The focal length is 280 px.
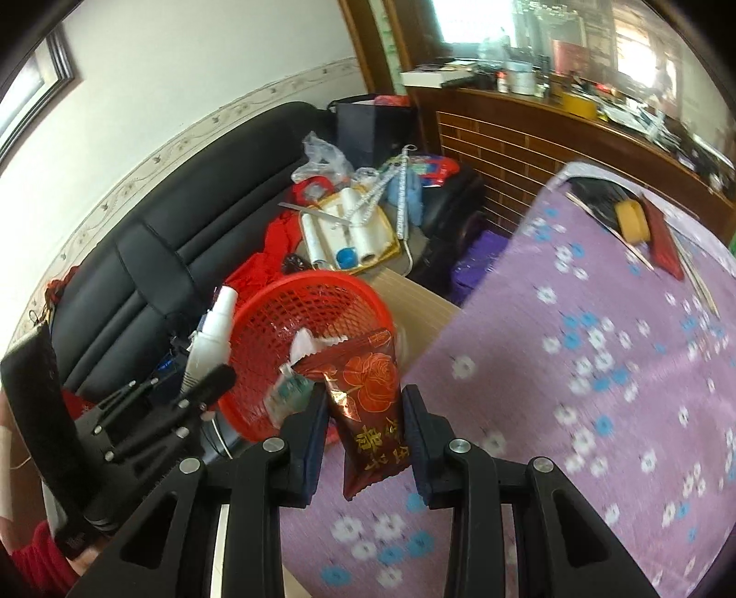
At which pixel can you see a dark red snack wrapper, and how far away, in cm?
[368, 405], 10.7 cm

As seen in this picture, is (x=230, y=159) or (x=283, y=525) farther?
(x=230, y=159)

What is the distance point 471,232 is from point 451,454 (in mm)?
1044

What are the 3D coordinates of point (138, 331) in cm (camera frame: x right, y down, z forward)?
(-83.9, 5.2, 80.5)

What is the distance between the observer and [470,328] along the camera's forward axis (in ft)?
0.928

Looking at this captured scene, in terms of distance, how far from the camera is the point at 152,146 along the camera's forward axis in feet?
2.443

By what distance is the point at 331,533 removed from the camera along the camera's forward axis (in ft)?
0.636

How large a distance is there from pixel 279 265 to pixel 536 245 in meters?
0.792

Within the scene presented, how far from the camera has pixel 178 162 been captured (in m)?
0.850

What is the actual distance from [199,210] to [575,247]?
1077 millimetres

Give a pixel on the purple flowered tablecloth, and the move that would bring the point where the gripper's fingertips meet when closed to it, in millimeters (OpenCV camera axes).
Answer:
[598, 368], offset (245, 17, 87)

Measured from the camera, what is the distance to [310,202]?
2.931 feet

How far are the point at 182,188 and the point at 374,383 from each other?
1.074 meters

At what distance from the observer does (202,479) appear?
0.058 m

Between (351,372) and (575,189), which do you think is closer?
(351,372)

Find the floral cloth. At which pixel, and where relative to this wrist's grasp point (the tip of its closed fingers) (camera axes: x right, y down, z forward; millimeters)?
(574, 368), offset (215, 15, 97)

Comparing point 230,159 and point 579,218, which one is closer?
point 579,218

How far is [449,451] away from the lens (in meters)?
0.071

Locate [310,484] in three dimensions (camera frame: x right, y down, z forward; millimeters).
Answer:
(-15, 47, 69)

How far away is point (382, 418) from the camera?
0.348 feet
